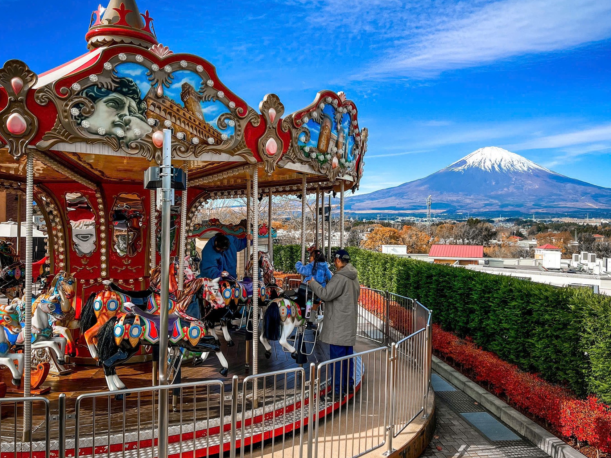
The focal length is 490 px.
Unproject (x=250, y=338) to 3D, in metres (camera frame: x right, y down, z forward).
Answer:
(-0.85, 1.69, 7.60)

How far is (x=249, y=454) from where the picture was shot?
5105 millimetres

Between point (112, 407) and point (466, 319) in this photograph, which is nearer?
point (112, 407)

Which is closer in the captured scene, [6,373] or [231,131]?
[231,131]

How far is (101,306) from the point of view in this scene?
19.3 ft

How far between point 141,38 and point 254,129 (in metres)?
2.11

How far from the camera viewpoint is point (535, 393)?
6487 mm

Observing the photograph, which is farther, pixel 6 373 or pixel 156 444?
pixel 6 373

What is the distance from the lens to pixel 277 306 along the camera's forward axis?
737 cm

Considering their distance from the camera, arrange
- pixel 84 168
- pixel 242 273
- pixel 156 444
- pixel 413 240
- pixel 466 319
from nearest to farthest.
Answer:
1. pixel 156 444
2. pixel 84 168
3. pixel 466 319
4. pixel 242 273
5. pixel 413 240

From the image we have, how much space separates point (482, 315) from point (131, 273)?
641cm

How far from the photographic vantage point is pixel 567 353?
21.8 feet

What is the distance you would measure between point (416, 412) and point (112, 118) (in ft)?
15.8

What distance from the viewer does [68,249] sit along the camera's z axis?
761cm

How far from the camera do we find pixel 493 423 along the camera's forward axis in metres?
6.60

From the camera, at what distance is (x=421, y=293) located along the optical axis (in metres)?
12.3

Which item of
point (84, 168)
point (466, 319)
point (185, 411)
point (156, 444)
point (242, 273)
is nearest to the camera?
point (156, 444)

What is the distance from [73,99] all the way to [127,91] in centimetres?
51

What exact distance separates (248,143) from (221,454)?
134 inches

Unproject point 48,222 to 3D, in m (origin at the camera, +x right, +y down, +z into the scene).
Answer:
(-4.09, -0.11, 7.93)

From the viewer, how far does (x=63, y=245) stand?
7.61 meters

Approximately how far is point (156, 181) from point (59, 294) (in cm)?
391

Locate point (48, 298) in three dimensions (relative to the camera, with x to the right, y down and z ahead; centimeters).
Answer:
(-330, 90, 643)
